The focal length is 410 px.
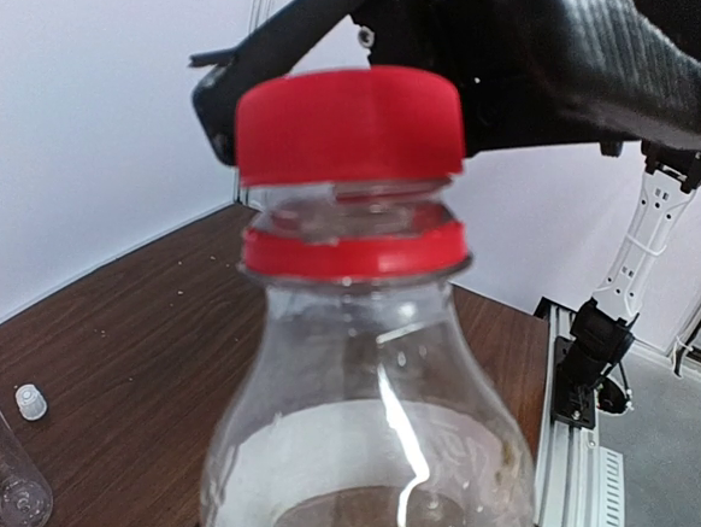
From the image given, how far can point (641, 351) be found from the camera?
62.5cm

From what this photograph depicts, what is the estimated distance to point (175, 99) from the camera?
653 millimetres

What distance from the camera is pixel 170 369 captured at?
0.442 m

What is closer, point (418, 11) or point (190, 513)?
point (418, 11)

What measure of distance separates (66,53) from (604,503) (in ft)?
2.979

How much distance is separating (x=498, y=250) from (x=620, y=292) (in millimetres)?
325

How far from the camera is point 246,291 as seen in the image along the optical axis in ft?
1.987

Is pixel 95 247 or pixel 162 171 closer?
pixel 95 247

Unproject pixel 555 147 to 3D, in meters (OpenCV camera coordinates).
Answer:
(0.350, -0.202, 0.616)

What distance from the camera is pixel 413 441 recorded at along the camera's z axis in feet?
0.192

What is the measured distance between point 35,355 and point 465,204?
736 millimetres

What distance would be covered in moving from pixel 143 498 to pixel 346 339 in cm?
36.3

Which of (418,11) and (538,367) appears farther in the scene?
(538,367)

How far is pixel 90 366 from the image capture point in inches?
16.33

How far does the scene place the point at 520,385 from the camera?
516 millimetres

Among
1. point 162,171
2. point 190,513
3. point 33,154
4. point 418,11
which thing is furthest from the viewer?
point 162,171

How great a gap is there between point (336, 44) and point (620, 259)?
625mm

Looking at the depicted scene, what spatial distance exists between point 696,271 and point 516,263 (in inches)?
14.27

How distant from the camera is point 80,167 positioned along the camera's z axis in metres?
0.522

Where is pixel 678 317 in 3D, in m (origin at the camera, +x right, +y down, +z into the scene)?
(0.631, 0.096, 0.596)

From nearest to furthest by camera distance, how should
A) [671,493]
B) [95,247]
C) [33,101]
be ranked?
[671,493] → [33,101] → [95,247]

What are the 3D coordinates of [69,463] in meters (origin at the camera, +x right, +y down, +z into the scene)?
(-0.282, 0.193, 0.301)

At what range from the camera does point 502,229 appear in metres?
0.717
